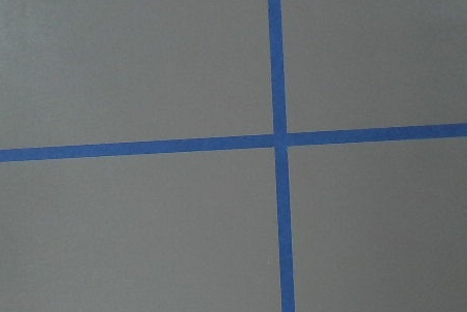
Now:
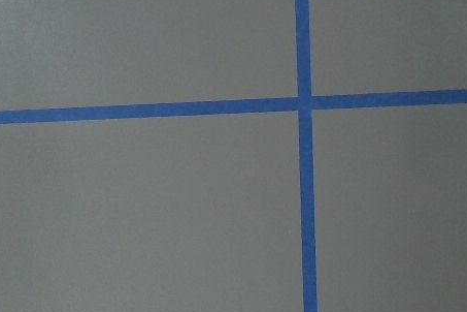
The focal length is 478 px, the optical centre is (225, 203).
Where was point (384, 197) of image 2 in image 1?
[358, 229]
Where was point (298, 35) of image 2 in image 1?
[273, 75]
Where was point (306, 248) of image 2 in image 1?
[285, 278]
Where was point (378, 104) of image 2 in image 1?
[351, 140]
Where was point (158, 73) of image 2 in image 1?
[141, 113]
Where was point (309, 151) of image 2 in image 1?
[286, 185]
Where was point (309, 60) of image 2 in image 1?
[284, 99]
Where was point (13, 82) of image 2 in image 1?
[3, 122]
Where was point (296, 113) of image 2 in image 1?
[273, 149]
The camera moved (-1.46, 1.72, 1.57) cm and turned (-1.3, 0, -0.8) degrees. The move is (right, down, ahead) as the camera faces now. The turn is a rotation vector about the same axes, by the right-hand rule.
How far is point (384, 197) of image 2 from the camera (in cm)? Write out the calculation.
Match in image 1: (358, 229)
Lens distortion: small
Corrected for the turn = (358, 229) rotated by (1.3, 0, 0.8) degrees = (358, 220)
Disparity in x = 358 - 384 = -26 px
Pixels from centre = 358 - 225 = 133 px
Depth = (focal length * move right - pixels from centre * move ahead) / disparity = (478 * (-1.46) - 133 * 1.57) / (-26) = (-697.88 - 208.81) / (-26) = -906.69 / (-26) = 34.9 cm
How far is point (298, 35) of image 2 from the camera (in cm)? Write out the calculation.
Match in image 1: (273, 75)
Lens distortion: small
Corrected for the turn = (273, 75) rotated by (1.3, 0, 0.8) degrees = (275, 64)
Disparity in y = 64 - 35 = 29 px
Pixels from centre = 64 - 203 = -139 px
Depth = (focal length * move down - pixels from centre * move ahead) / disparity = (478 * 1.72 - (-139) * 1.57) / 29 = (822.16 - (-218.23)) / 29 = 1040.39 / 29 = 35.9 cm
